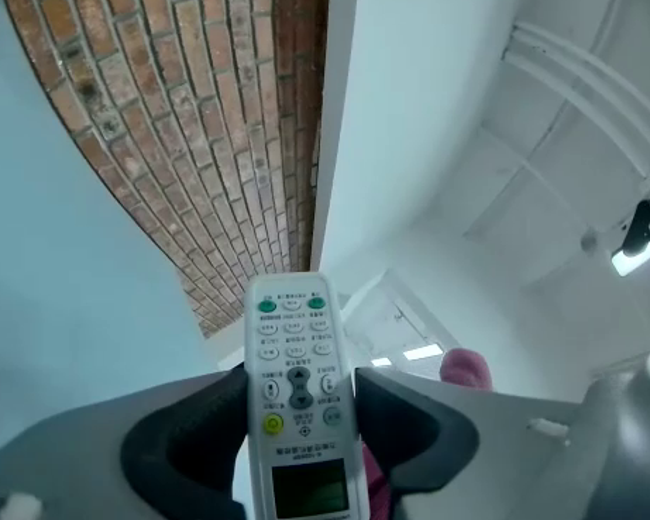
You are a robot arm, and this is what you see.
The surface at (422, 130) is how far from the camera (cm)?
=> 93.6
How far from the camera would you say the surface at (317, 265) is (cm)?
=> 139.4
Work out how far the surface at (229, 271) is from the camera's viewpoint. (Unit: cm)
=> 98.3
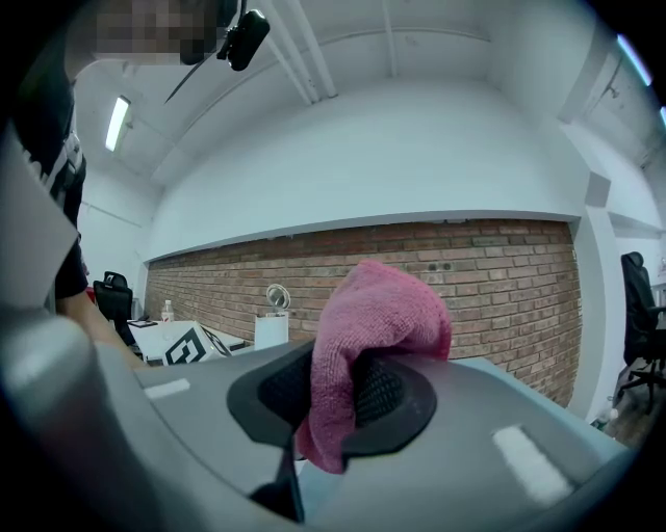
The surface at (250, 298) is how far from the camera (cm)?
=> 94.7
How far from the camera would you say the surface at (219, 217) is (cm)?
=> 105.9
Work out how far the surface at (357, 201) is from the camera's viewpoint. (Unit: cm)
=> 72.5
